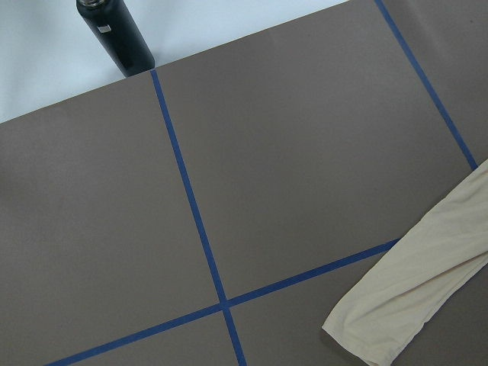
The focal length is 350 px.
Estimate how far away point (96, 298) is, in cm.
50.0
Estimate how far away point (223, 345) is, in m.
0.469
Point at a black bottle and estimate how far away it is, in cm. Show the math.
Location: (109, 19)
Endpoints: (101, 43), (133, 21)
Apparent span = sqrt((133 - 101)^2 + (43 - 21)^2) = 39 px
Physical span ≈ 6.6 cm
Distance = focal length * physical span / apparent span = 350 * 6.6 / 39 = 59.2 cm
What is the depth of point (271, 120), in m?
0.554
